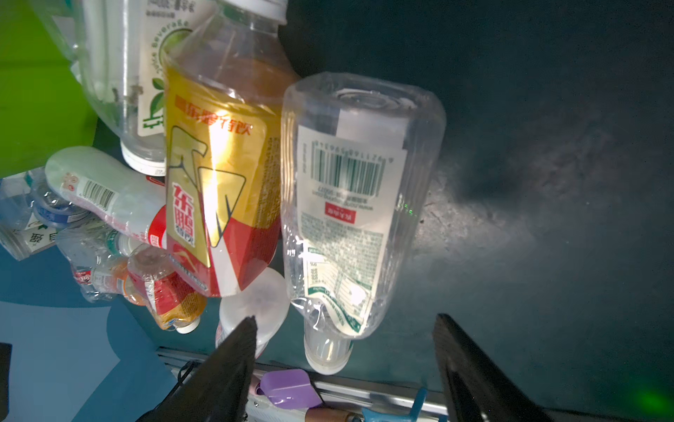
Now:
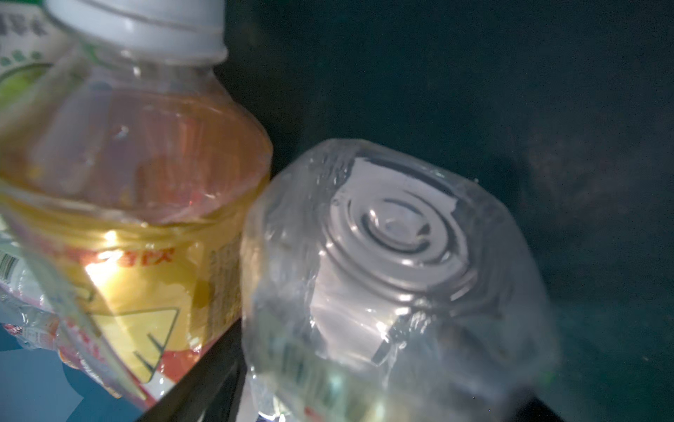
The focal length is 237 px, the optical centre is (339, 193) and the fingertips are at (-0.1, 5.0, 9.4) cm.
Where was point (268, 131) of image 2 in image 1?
[297, 72]
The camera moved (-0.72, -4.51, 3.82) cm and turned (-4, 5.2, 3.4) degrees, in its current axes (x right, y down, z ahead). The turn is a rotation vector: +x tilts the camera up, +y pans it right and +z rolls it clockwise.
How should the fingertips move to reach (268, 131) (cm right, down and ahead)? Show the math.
In image 1: (297, 72)
Lens distortion: small, but non-square pixels can throw off triangulation
Depth ≈ 9.5 cm
Right of the camera ≈ -2.8 cm
Down from the camera ≈ -2.3 cm
From the fingertips = (right, down, depth) − fingertips = (-2.8, -2.3, 9.5) − (-0.1, 5.0, 9.4) = (-2.7, -7.3, 0.1) cm
Between the fingers? no
